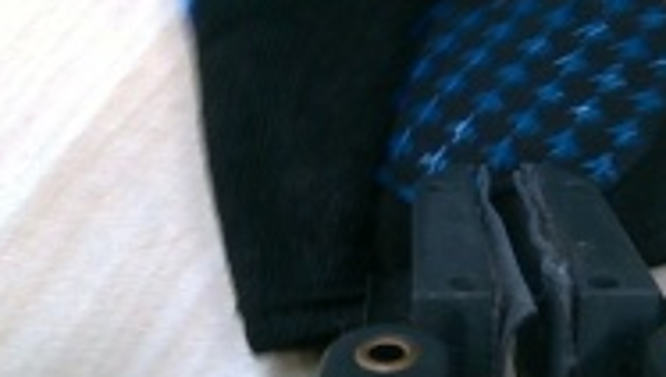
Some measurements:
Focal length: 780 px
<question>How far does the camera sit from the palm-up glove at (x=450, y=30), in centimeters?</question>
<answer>I'd estimate 12.4cm.</answer>
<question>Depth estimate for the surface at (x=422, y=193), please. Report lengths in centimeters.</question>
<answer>Maybe 9.2cm.</answer>
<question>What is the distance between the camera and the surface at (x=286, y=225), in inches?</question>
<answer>Close to 4.4in.</answer>
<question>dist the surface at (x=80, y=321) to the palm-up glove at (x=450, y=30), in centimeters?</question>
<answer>Somewhere around 7.3cm.</answer>
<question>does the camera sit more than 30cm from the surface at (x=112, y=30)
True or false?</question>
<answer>false</answer>
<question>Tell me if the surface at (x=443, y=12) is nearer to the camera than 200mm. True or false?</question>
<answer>true</answer>
